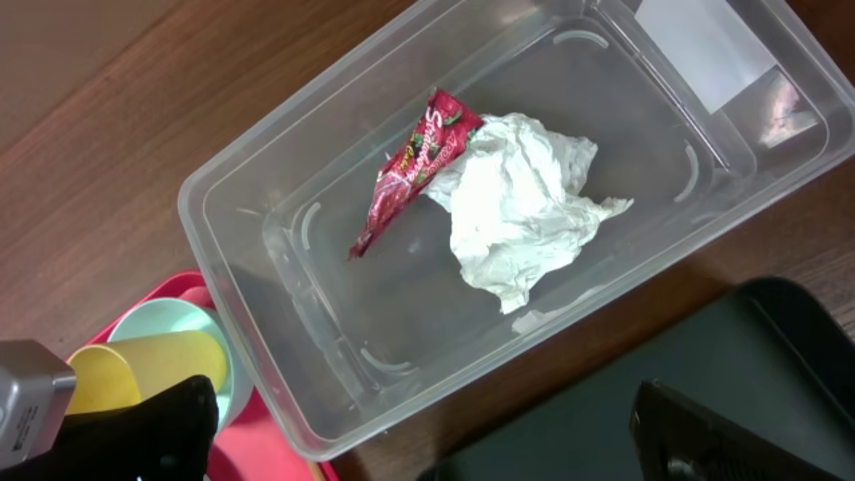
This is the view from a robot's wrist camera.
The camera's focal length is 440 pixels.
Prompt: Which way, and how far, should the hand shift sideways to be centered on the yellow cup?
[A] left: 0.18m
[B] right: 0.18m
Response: [A]

